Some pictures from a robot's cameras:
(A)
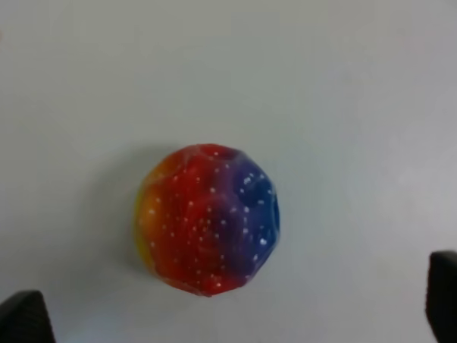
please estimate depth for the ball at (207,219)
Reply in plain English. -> It's roughly 0.162 m from the lens.
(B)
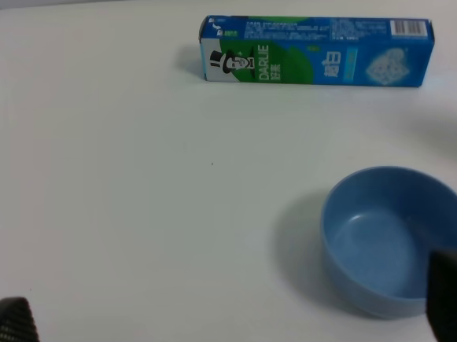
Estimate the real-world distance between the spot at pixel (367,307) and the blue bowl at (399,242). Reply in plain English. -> 0.071 m or so.
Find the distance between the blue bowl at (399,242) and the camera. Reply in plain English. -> Around 0.395 m.
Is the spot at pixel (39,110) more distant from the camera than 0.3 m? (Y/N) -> Y
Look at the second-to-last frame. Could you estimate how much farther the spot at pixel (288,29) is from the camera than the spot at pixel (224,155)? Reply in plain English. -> Close to 0.057 m.
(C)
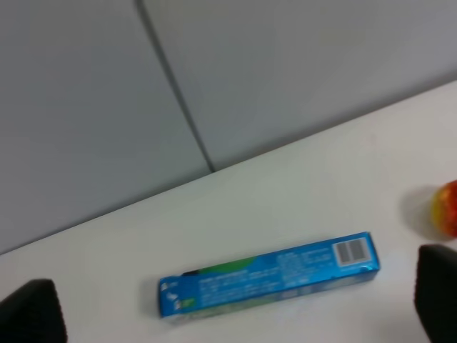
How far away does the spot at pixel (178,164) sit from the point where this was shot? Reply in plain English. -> Around 0.534 m.
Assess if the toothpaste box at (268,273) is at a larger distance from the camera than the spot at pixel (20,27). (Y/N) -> Y
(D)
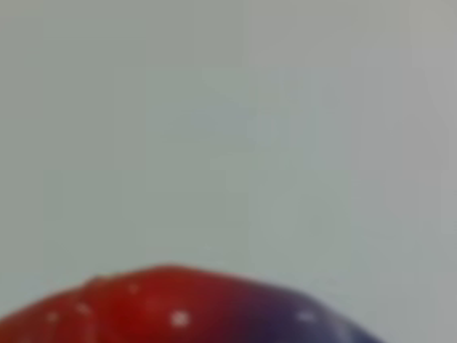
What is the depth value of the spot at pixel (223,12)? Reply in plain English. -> Roughly 0.300 m from the viewpoint.
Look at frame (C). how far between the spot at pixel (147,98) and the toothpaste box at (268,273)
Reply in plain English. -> Looks like 0.216 m.
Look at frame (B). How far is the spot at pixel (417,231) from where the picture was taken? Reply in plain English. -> I'd say 0.398 m.
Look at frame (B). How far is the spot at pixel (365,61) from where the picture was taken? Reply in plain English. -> 0.492 m or so.
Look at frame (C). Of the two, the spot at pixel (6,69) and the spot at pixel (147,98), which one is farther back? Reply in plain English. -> The spot at pixel (147,98) is more distant.
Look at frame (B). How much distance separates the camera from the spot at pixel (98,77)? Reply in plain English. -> 0.557 m.
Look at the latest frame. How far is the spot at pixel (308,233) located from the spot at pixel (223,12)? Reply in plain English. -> Estimated: 0.072 m.
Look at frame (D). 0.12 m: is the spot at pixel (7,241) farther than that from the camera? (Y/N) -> Y
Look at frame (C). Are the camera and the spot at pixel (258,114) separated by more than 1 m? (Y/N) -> N
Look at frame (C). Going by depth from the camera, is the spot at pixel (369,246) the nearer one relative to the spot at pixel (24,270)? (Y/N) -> Y
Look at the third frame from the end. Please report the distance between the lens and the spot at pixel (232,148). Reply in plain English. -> It's about 0.477 m away.
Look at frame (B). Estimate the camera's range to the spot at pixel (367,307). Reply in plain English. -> Depth: 0.353 m.
